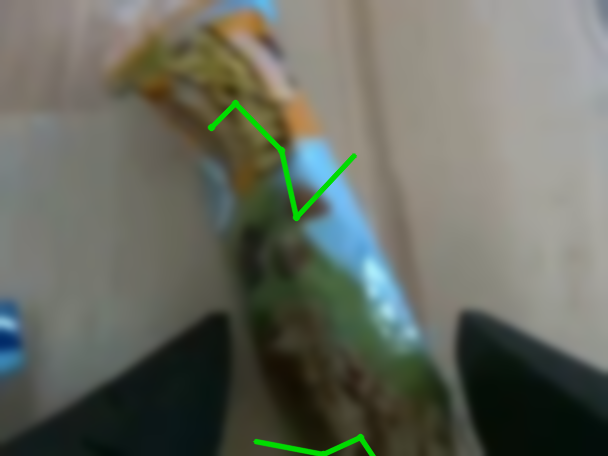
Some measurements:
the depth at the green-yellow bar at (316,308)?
9.3 cm
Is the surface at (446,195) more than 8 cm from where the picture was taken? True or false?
true
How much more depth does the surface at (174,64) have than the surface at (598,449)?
3.7 cm
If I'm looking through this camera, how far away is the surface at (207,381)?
8.7 cm
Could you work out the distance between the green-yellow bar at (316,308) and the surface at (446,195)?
5.0 cm
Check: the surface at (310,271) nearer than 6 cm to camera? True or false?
false
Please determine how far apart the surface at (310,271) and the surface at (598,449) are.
4.8 cm
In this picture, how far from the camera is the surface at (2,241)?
11.1 cm
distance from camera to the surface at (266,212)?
9.6 cm
